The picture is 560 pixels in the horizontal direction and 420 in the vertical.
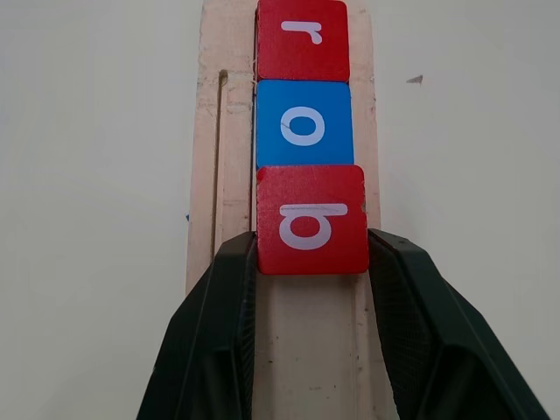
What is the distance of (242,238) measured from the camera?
9.2cm

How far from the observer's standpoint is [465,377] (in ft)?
0.196

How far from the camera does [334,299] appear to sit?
0.106m

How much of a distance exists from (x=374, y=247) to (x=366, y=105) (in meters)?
0.064

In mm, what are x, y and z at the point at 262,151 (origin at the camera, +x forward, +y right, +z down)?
(110, -4, -19)

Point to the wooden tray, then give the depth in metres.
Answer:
[219,176], 0.120 metres

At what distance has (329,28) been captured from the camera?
0.117 m

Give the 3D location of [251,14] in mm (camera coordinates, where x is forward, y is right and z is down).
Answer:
(127, -9, -72)

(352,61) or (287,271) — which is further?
(352,61)

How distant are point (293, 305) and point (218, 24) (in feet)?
0.342

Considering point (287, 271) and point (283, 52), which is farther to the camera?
point (283, 52)

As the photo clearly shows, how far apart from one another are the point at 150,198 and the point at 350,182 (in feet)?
0.235

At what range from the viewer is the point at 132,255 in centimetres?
12.2

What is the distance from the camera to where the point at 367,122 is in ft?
0.422

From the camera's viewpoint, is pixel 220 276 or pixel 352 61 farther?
pixel 352 61

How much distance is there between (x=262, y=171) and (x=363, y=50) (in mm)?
75

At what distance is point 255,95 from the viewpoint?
11.8 centimetres

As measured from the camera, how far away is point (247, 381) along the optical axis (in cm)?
6.7
